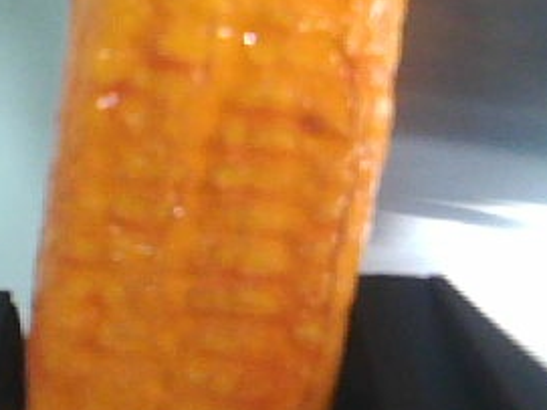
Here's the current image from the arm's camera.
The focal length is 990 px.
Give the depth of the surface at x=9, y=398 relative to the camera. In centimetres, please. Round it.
around 11 cm
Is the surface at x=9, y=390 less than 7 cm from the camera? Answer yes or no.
no
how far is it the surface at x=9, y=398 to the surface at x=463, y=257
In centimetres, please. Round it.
around 11 cm
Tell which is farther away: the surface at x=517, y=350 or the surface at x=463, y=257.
the surface at x=463, y=257
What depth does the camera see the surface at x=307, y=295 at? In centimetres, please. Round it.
around 10 cm
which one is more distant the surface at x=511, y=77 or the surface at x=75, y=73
the surface at x=511, y=77
